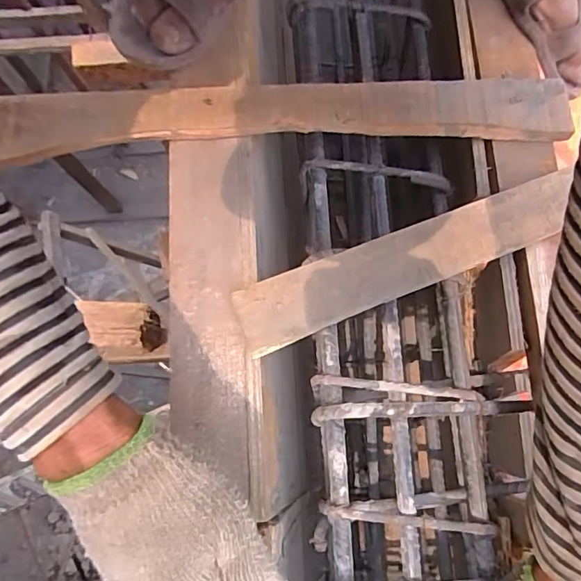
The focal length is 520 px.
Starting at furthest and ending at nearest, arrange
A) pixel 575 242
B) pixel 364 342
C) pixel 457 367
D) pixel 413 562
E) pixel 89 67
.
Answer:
1. pixel 89 67
2. pixel 364 342
3. pixel 457 367
4. pixel 413 562
5. pixel 575 242

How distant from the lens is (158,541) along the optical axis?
0.869ft

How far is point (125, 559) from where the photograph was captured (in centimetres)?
26.8

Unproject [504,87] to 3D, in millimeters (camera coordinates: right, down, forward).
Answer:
(196, -182, 461)

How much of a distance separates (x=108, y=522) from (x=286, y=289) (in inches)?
8.18

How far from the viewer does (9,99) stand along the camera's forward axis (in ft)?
1.567

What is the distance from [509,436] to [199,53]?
1.484ft

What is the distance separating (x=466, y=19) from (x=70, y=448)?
0.501 m

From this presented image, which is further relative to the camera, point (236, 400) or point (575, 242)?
point (236, 400)

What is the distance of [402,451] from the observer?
422mm

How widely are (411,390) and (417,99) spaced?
0.253 metres

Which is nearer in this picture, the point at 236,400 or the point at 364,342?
the point at 236,400

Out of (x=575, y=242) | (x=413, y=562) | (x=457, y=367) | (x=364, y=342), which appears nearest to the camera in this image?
(x=575, y=242)

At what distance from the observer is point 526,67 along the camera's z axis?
47.9 cm

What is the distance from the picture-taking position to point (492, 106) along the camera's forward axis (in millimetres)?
451

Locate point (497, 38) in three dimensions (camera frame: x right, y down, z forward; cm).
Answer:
(20.3, -24.1, 49.7)

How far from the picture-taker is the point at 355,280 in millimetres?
417

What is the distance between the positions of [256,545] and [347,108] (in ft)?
1.129

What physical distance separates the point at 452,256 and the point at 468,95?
0.148 m

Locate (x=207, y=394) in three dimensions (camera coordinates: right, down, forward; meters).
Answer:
(-0.061, 0.082, 0.414)

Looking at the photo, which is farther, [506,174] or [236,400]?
[506,174]

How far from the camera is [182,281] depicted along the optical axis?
440mm

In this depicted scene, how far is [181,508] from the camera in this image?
270 mm
